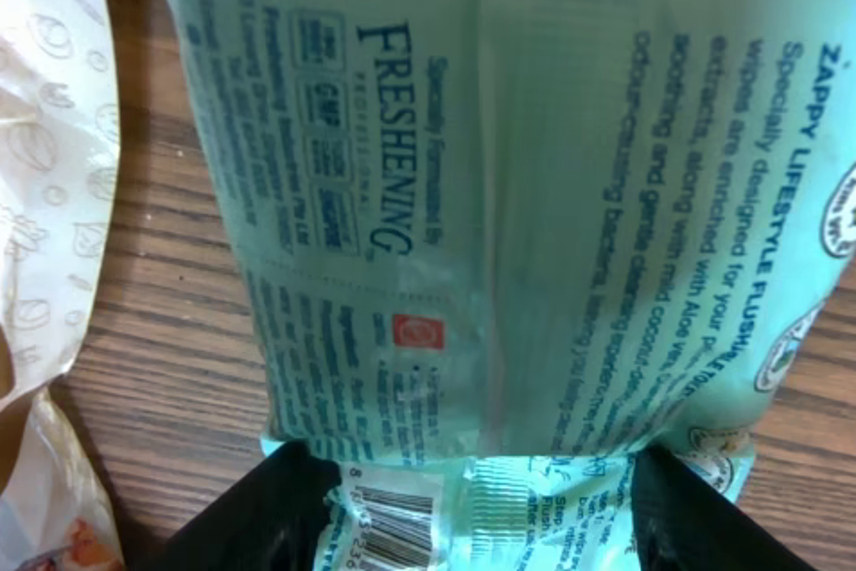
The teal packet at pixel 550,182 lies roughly 5.4 cm from the fingertips.
